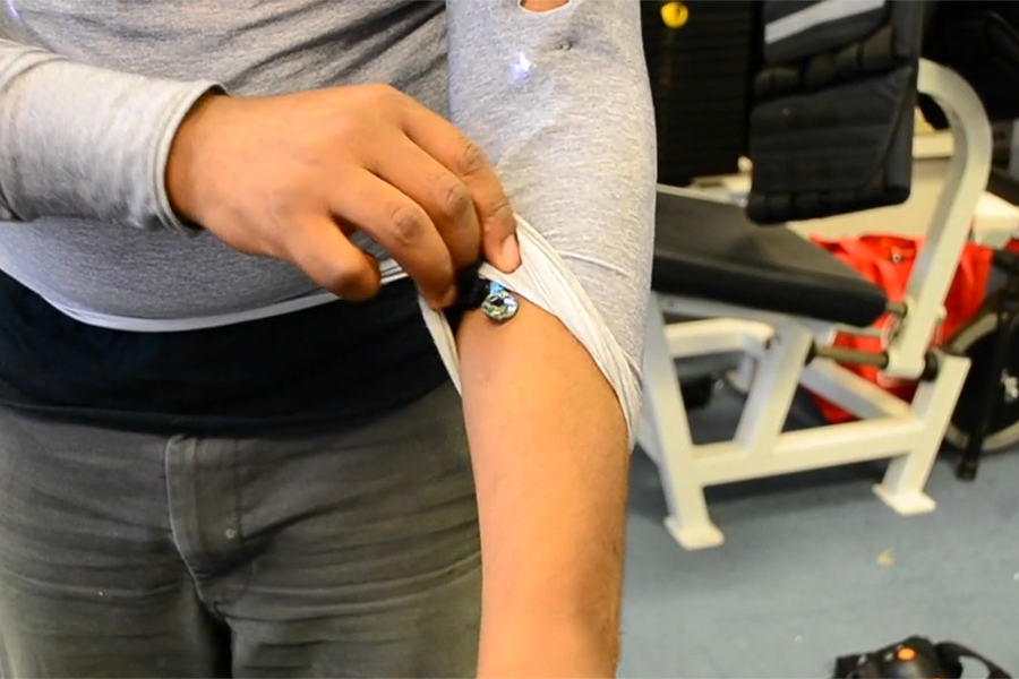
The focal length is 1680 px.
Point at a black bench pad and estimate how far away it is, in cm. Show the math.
Pixel: (755, 265)
Endpoints: (656, 231), (884, 308)
Size in pixels = sqrt((884 - 656)^2 + (308 - 231)^2) = 241 px
Real size ≈ 33.6 cm
Distance = focal length * real size / size in pixels = 1680 * 33.6 / 241 = 234.2 cm
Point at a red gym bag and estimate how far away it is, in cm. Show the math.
Pixel: (895, 280)
Endpoints: (822, 413), (967, 243)
Size in pixels = sqrt((967 - 822)^2 + (413 - 243)^2) = 223 px
Real size ≈ 38.0 cm
Distance = focal length * real size / size in pixels = 1680 * 38.0 / 223 = 286.3 cm
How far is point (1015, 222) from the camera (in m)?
2.789
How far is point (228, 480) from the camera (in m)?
1.262
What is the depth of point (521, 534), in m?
1.066
